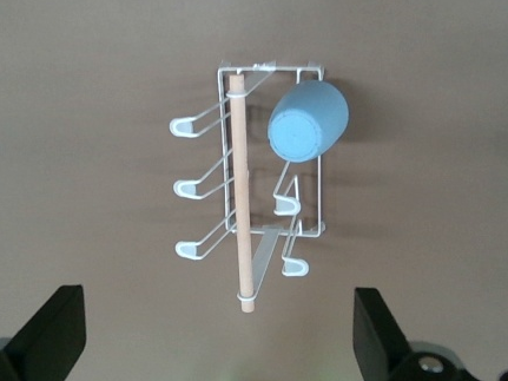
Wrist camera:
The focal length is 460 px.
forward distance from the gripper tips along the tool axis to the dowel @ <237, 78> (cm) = 26
